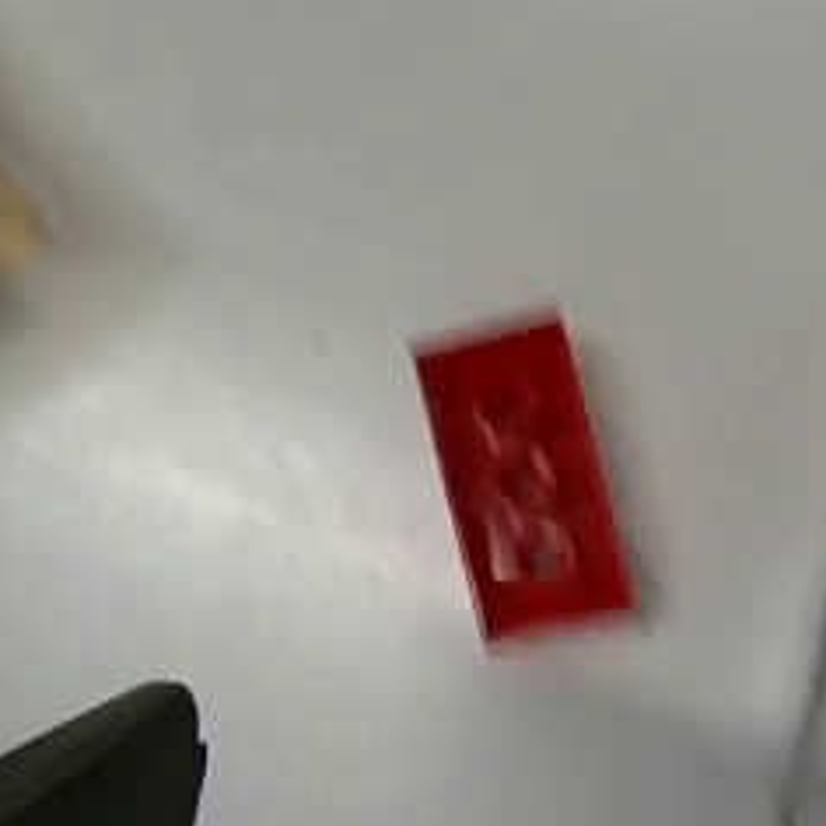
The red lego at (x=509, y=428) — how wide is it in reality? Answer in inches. about 1.2 in
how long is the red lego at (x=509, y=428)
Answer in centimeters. about 6.1 cm
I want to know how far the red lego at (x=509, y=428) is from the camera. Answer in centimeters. about 27.8 cm
